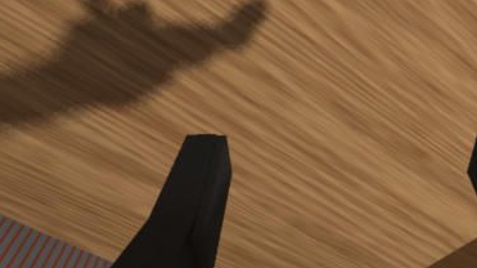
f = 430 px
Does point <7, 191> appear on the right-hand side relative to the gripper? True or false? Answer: False.
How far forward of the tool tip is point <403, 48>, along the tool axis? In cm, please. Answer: 20.3
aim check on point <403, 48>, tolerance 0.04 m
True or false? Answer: False.
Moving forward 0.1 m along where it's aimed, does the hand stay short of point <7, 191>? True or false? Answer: True.
